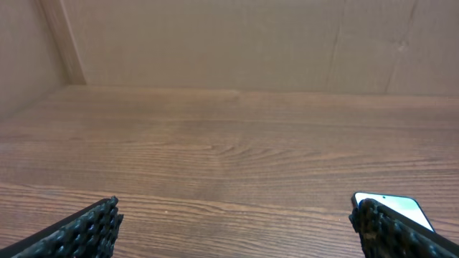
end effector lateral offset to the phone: right 8.5 inches
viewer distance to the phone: 11.2 inches
